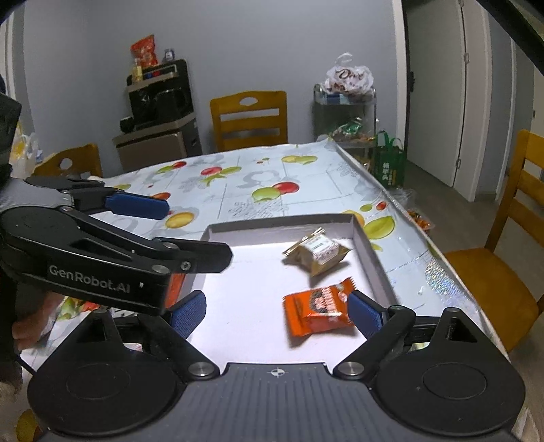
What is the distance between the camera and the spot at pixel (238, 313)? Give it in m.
0.249 meters
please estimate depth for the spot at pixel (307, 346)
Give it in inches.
8.3 inches
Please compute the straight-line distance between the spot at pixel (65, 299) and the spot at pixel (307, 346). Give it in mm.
357 millimeters
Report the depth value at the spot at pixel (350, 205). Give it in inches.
15.8 inches
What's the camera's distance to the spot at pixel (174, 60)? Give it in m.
1.158 meters
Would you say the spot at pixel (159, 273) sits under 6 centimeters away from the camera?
no
